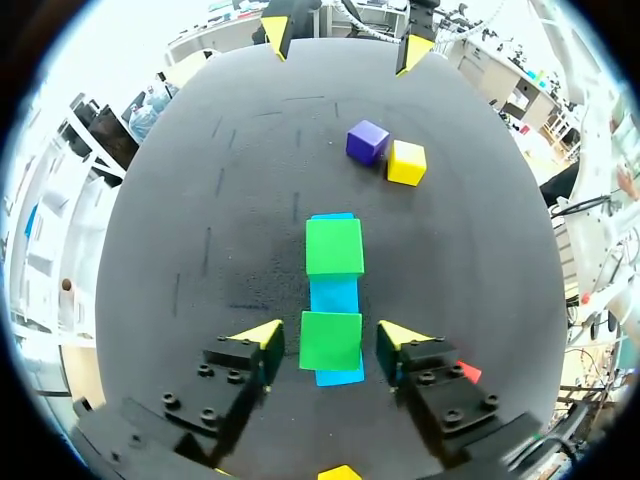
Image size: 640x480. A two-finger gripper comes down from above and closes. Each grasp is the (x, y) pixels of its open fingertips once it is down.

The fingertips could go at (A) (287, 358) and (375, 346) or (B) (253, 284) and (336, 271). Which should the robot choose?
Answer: A

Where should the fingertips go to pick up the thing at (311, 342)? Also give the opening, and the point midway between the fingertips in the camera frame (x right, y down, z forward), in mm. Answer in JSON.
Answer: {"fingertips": [[288, 335], [371, 337]], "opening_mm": 53, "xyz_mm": [0, 58, 123]}

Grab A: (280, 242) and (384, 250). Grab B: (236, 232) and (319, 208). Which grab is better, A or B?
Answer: A

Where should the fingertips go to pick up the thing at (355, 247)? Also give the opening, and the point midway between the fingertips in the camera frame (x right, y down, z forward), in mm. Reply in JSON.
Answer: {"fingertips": [[294, 260], [371, 259]], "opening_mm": 52, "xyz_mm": [2, 10, 139]}

